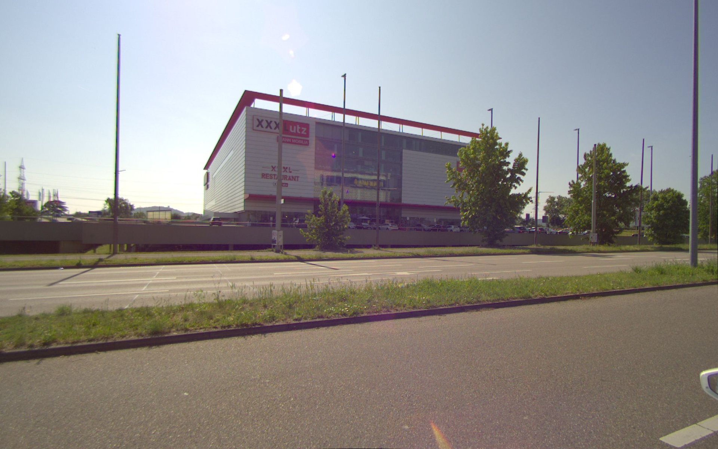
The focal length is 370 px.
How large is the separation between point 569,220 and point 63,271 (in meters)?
45.2

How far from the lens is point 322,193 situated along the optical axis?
26194 millimetres

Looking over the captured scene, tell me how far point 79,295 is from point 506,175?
30.7m

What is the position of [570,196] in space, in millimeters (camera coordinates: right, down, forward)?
(22057, -3064, 38967)

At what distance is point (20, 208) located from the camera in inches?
1931

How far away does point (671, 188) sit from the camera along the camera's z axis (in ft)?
147

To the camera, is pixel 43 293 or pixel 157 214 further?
pixel 157 214

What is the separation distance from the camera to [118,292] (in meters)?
8.16

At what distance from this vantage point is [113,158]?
19684 mm

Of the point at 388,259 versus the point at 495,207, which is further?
the point at 495,207

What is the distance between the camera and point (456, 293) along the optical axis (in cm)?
671

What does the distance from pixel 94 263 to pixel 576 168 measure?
4355cm

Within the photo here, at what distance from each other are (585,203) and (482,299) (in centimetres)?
3976

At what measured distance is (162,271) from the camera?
13.1 m

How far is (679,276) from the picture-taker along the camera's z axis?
9681 millimetres

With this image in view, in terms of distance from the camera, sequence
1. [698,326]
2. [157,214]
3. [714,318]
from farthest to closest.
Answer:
[157,214], [714,318], [698,326]

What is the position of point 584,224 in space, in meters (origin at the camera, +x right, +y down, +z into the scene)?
(24.33, -0.29, 40.18)

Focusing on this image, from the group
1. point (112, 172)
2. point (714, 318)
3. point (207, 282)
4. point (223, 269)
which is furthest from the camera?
point (112, 172)

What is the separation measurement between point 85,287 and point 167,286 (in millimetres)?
1834

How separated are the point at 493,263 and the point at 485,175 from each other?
1687 centimetres

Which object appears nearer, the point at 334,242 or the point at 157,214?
the point at 334,242

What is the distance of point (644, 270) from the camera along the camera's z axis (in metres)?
10.6

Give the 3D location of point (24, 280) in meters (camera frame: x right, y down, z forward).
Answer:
(-9.65, 1.45, 10.52)
